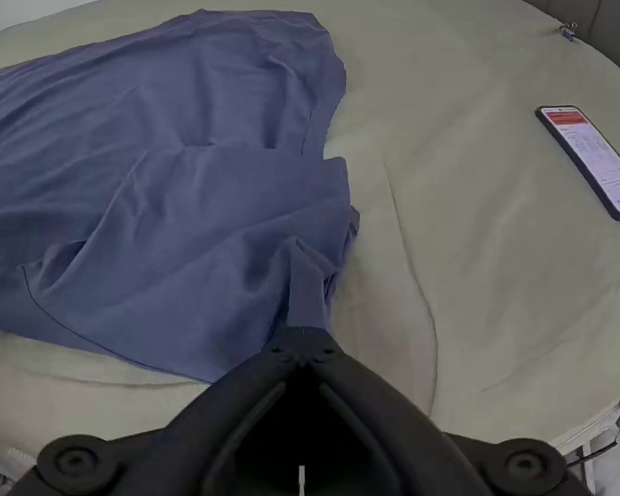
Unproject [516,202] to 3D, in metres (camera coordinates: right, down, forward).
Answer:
(0.168, -0.030, 0.229)

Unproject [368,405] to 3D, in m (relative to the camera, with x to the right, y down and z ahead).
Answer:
(0.013, 0.038, 0.072)

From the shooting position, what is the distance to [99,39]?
42.9 centimetres

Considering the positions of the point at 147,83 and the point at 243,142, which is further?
the point at 147,83

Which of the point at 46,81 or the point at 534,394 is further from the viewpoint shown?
the point at 46,81

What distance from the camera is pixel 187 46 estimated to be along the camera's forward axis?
1.098 feet

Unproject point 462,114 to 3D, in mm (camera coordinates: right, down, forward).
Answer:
(156, -129, 285)

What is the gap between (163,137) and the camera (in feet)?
0.776

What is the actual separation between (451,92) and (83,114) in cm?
39.2

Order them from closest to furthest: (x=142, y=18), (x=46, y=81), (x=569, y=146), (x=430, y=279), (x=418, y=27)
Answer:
(x=430, y=279) < (x=569, y=146) < (x=46, y=81) < (x=418, y=27) < (x=142, y=18)

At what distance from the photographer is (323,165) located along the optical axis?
227 mm

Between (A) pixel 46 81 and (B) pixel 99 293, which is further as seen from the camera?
(A) pixel 46 81

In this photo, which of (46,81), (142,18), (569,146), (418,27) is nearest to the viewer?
(569,146)

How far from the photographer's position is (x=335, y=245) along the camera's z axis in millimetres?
189

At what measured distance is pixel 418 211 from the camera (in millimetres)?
225

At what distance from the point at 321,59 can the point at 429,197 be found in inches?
8.19

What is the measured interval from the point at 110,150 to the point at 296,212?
171mm

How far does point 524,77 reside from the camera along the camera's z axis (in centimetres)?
32.9

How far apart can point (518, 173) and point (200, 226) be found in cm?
26.1

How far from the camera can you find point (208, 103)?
260mm

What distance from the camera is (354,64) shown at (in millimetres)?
333

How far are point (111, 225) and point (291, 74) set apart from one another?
0.742ft

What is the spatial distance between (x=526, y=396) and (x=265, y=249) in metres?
0.178
